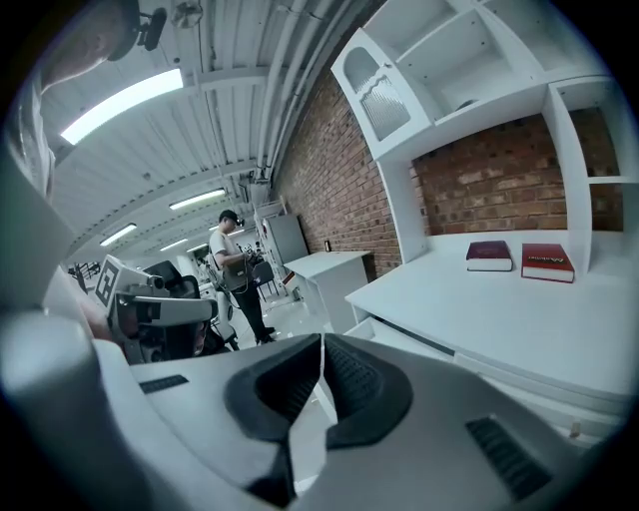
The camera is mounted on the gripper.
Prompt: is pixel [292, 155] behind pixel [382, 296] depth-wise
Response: Yep.

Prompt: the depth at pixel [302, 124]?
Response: It's about 147.7 cm away.

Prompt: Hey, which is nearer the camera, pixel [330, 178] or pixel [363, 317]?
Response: That's pixel [363, 317].

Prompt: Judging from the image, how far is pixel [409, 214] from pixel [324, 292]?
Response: It's about 79.1 cm.

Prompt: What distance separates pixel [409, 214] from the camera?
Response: About 67.8 cm from the camera.

